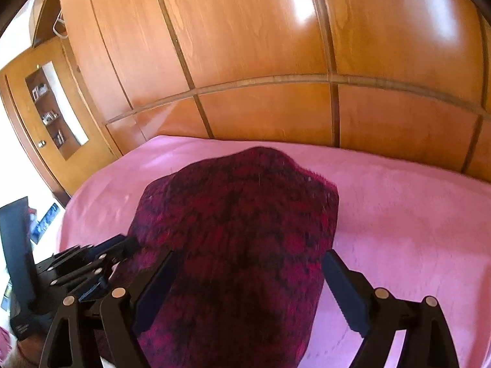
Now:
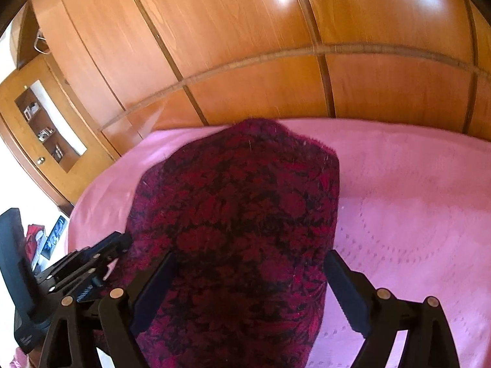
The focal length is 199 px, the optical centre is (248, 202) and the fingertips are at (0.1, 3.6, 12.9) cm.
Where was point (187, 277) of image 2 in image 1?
[191, 301]
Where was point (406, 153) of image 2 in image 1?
[404, 192]
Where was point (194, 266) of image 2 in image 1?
[199, 291]
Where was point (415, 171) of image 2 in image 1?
[410, 210]
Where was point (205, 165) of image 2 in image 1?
[214, 192]
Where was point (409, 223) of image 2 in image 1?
[397, 261]
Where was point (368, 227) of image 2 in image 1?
[358, 262]
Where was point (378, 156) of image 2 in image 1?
[376, 192]
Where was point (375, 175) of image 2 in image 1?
[371, 212]
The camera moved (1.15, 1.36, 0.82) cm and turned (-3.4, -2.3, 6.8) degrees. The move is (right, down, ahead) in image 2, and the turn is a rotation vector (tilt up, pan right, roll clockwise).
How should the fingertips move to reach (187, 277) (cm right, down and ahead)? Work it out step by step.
In image 1: (191, 301)
Lens distortion: significant, but it mostly cancels in the depth
Without the rotation = (191, 301) rotated by (3.4, 2.3, -6.8) degrees = (212, 291)
Parallax in x = 212 − 187 = 25 px
Pixels from centre = 212 − 248 = -36 px
Depth = (focal length × move right − pixels from centre × move ahead) / parallax = (199 × 1.15 − (-36) × 0.82) / 25 = (228.85 − (-29.52)) / 25 = 258.37 / 25 = 10.3 cm
Right of the camera ≈ -3.4 cm
Down from the camera ≈ 4.2 cm
From the fingertips = (right, down, depth) − fingertips = (-3.4, 4.2, 10.3) − (0.1, 3.6, 12.9) = (-3.5, 0.6, -2.6) cm
Between the fingers? maybe
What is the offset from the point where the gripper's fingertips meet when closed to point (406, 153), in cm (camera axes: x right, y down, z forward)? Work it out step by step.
In image 1: (404, 192)
Lens distortion: too large to triangulate
Depth ≈ 20.3 cm
Right of the camera ≈ 21.7 cm
Down from the camera ≈ -6.7 cm
From the fingertips = (right, down, depth) − fingertips = (21.7, -6.7, 20.3) − (0.1, 3.6, 12.9) = (21.6, -10.3, 7.4) cm
Between the fingers? no
